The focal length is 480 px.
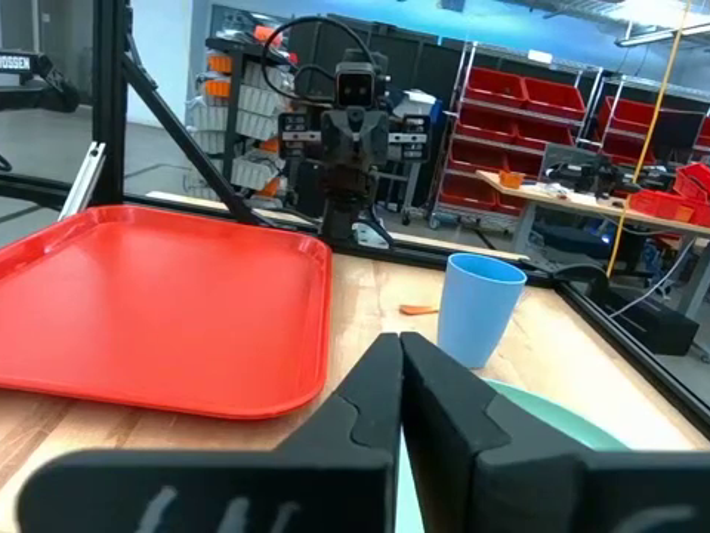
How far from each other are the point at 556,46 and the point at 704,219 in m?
2.508

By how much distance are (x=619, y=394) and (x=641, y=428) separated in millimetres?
53

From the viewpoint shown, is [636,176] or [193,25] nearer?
[636,176]

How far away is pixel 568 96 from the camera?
396.3cm

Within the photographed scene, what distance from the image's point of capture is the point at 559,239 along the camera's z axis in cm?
298.7

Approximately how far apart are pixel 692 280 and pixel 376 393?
11.181 feet

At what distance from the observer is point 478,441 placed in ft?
0.197

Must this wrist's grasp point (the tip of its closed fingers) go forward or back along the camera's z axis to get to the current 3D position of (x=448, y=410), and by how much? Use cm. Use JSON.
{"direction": "back", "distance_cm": 4.0}

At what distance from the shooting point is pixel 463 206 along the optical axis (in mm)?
4006

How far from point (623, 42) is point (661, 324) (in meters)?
2.785

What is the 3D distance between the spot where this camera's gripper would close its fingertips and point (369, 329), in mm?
412

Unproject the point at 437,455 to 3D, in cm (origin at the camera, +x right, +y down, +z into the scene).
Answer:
(1.3, 2.9, 7.5)

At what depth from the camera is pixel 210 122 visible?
97.02 inches

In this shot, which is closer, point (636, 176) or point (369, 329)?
point (369, 329)

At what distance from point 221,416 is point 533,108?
4168 mm

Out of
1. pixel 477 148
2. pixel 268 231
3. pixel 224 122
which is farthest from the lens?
pixel 477 148

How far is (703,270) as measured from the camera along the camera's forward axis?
9.134ft

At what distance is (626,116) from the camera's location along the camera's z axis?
378.2 centimetres

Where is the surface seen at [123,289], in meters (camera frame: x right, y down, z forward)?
(-0.241, 0.024, 0.496)

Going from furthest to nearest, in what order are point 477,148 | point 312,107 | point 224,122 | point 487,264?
point 477,148 → point 224,122 → point 312,107 → point 487,264

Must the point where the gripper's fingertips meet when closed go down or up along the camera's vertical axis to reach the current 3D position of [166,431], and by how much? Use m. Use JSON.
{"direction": "down", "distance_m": 0.092}

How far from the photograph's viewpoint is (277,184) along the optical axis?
119.27 inches

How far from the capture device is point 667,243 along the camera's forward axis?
346.1cm

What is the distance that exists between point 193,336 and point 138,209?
332mm

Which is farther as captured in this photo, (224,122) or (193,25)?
(193,25)

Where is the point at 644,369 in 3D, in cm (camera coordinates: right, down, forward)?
(32.6, 11.6, 54.1)

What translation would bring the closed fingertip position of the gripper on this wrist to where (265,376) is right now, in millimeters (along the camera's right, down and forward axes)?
(-84, 73, 292)
